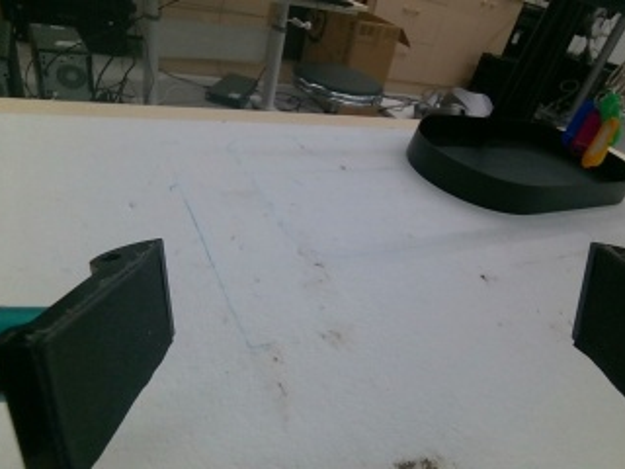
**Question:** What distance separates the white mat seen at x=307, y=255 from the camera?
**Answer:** 270 mm

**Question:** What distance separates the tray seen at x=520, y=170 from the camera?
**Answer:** 501 mm

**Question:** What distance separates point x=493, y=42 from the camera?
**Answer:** 3114 mm

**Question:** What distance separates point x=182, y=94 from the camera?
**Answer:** 2165 mm

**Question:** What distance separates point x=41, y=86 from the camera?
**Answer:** 1428 mm

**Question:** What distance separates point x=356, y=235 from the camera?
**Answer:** 302 mm

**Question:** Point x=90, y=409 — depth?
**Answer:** 61 mm

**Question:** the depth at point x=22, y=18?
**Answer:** 1942 mm

